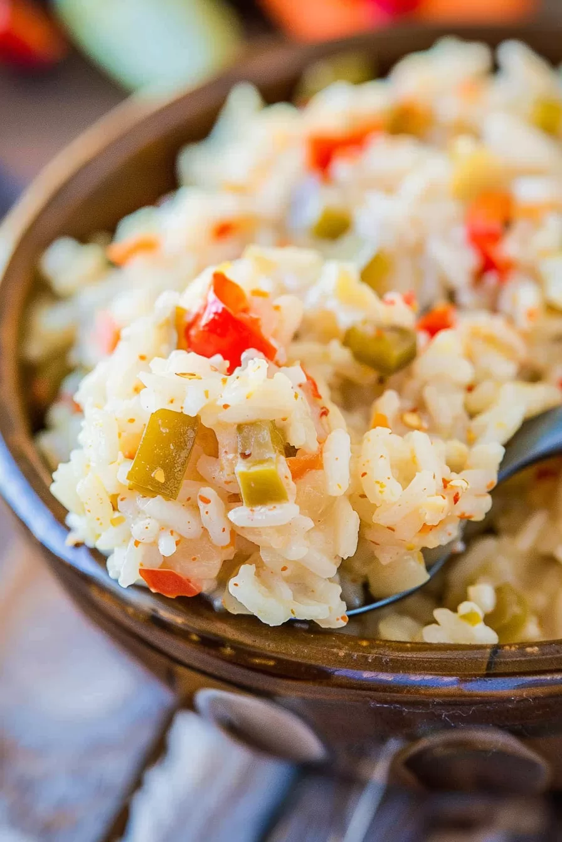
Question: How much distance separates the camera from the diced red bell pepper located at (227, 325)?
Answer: The camera is 17.0 cm from the diced red bell pepper located at (227, 325).

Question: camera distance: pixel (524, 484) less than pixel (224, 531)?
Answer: Nope

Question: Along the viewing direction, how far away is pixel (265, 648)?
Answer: It's roughly 16.3 cm from the lens.

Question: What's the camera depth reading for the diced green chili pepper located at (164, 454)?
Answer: I'd estimate 16.1 cm.

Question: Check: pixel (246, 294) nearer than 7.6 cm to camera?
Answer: Nope

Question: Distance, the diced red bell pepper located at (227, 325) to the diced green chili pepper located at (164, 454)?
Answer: About 2.0 cm, straight-line.

